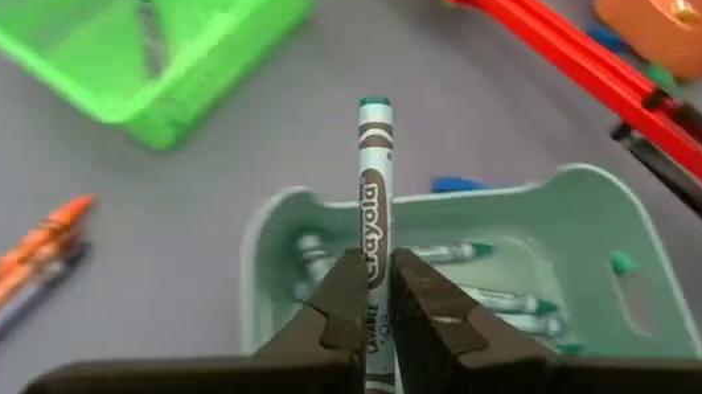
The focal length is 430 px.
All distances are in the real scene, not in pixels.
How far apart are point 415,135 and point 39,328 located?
204 mm

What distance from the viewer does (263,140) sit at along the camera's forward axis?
9.02 inches

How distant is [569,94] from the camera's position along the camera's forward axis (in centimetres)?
26.4

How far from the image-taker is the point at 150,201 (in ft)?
0.688

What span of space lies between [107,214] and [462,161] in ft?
0.604

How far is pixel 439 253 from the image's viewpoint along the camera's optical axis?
0.679 ft

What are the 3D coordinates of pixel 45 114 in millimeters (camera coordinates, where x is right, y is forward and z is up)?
(-160, 220, 43)

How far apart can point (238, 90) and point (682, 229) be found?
0.258 m

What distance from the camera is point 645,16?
25.4 cm

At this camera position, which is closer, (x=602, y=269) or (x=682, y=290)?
(x=602, y=269)

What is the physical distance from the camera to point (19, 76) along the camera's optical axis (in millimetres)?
226

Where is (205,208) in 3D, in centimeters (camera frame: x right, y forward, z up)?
(-7.2, 21.2, -0.6)

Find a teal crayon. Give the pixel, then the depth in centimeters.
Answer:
(373, 177), 9.9 centimeters

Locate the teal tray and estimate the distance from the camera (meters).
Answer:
(610, 246), 0.170 meters

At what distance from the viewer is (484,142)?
0.244m

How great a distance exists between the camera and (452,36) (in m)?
0.270

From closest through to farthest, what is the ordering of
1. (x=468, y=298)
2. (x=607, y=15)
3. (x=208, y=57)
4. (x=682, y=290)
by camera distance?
(x=468, y=298) < (x=208, y=57) < (x=682, y=290) < (x=607, y=15)

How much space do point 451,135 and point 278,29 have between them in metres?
0.115

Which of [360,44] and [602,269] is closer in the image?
[602,269]
